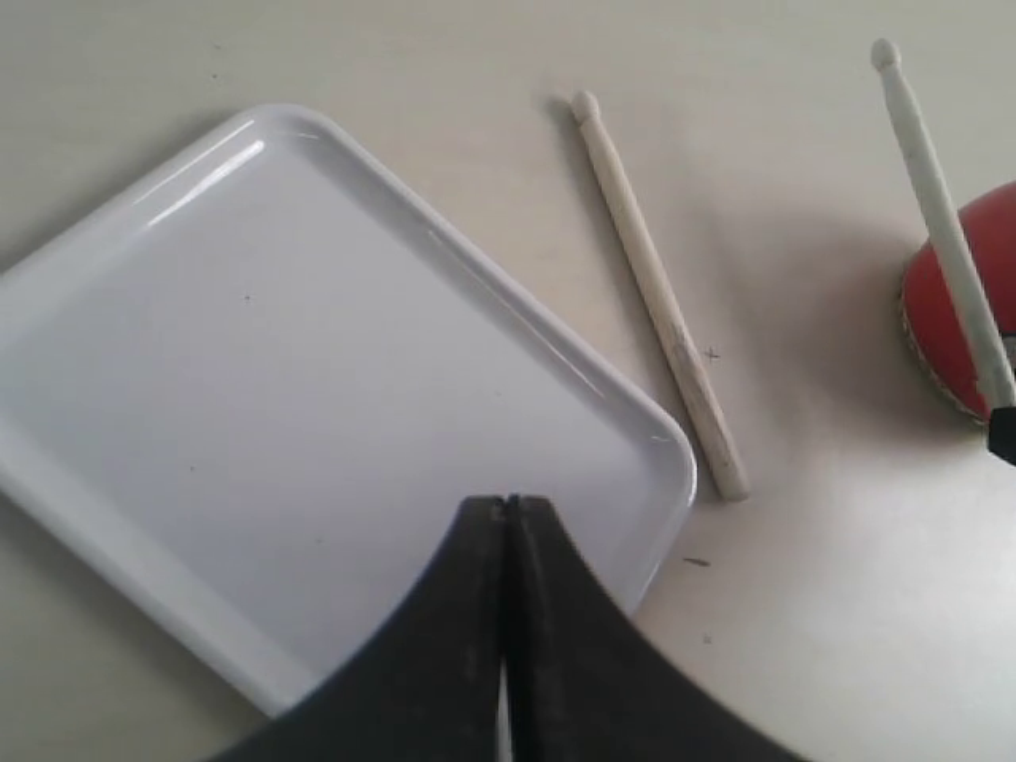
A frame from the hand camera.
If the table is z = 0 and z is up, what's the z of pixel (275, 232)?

~0.0 centimeters

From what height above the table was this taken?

~30.3 centimeters

